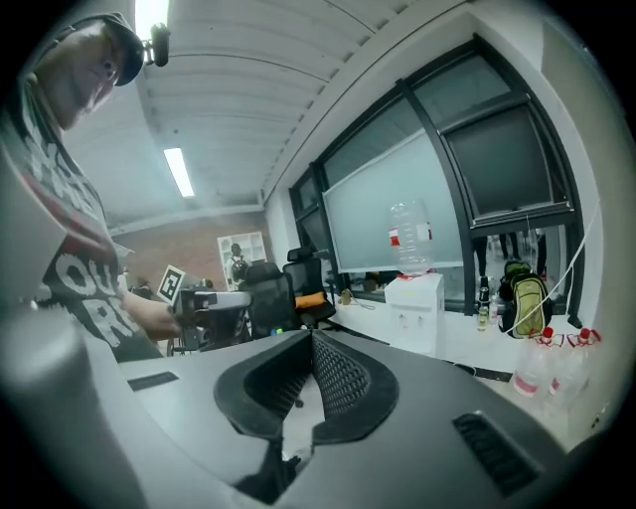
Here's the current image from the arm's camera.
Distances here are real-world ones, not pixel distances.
Now find how far the spot at x=429, y=198 is from the spot at x=323, y=146.
Answer: 159 centimeters
How far back from the lens is the spot at x=264, y=143?
Answer: 187 centimeters
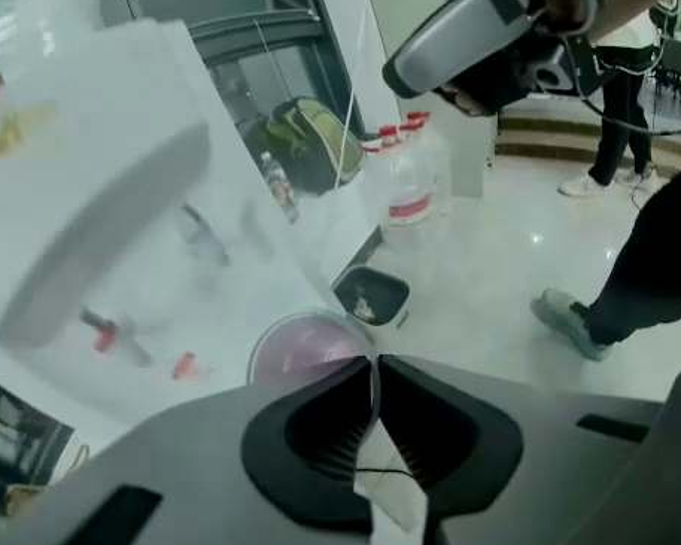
Now find how far the spot at x=346, y=96 is from the spot at x=315, y=163.
Answer: 63 centimeters
How far back from the lens is the spot at x=315, y=163?
Answer: 75 centimeters
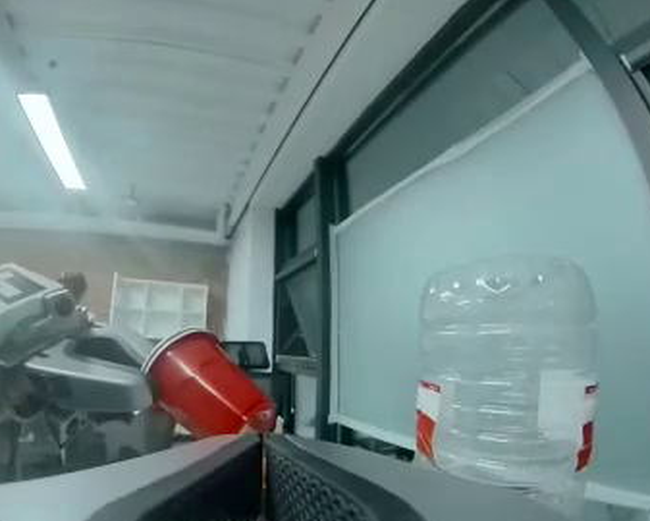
Now find how far the spot at x=54, y=309 is from the spot at x=170, y=191.
Answer: 320 centimeters
How far back from the lens is the spot at x=261, y=249?
Answer: 274 centimeters
